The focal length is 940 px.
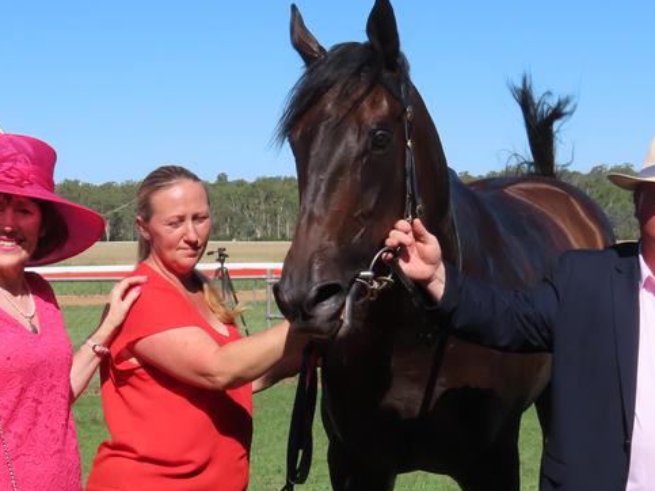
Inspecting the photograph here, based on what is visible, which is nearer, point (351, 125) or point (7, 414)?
point (7, 414)

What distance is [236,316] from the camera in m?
3.21

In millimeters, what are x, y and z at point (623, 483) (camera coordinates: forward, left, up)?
(2602, -830, -668)

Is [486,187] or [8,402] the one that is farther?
[486,187]

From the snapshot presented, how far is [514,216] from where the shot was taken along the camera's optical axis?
5.12 metres

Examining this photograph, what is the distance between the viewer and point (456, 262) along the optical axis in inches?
140

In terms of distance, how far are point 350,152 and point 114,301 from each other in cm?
87

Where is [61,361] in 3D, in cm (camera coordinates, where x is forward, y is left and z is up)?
(269, 76, -33)

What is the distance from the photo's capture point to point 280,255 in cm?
5101

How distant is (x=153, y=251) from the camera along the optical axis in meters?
3.02

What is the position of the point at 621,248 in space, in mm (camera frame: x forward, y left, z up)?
(2889, -917, -11)

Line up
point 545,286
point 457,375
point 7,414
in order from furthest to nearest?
point 457,375 → point 545,286 → point 7,414

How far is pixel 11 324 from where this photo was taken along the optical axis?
2.55m

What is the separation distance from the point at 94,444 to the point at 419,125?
225 inches

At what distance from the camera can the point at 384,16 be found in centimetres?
311

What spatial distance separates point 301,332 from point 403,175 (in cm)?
71

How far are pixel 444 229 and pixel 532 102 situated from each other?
15.8ft

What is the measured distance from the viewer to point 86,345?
298 centimetres

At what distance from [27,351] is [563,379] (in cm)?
151

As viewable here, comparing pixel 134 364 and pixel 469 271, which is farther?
pixel 469 271

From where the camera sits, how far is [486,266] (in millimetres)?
3913

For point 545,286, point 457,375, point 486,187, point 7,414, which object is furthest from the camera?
point 486,187

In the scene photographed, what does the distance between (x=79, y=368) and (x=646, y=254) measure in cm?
176
